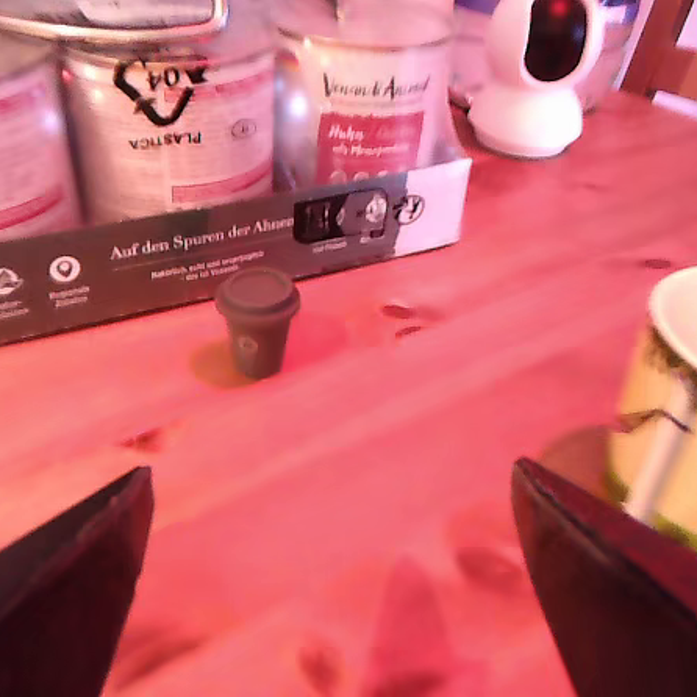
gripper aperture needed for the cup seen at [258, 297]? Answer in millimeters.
29 millimeters
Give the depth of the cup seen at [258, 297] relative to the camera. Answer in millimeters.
290 millimeters
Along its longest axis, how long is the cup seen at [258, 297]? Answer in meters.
0.047 meters
